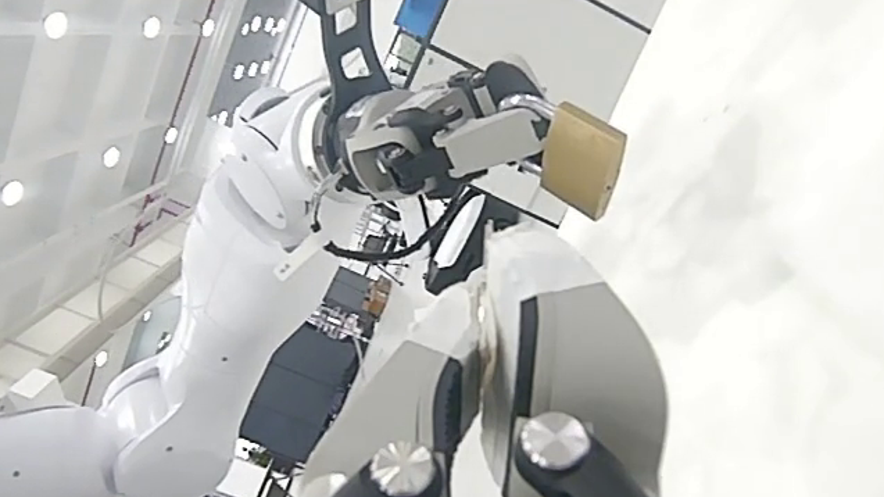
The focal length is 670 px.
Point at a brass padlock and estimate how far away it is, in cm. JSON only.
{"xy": [583, 149], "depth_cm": 27.0}
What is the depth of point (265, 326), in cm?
49.5
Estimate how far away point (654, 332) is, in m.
0.37
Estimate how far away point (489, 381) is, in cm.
11.4
